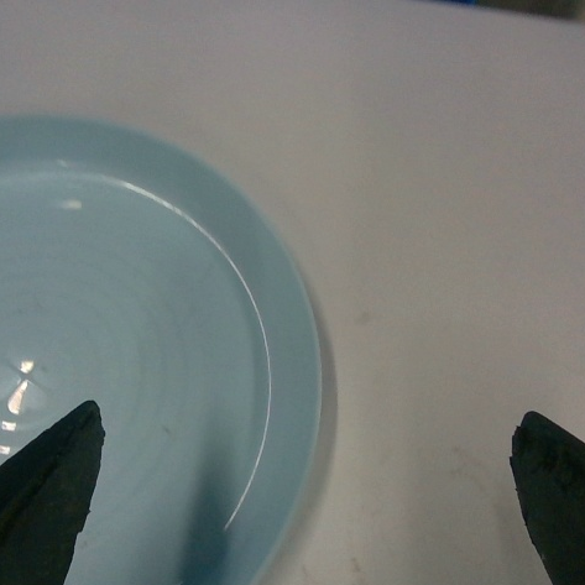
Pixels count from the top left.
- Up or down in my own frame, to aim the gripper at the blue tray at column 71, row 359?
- down
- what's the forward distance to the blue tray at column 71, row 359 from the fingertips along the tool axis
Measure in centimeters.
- approximately 5 cm
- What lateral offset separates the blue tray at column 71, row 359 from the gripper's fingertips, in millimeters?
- left 73 mm
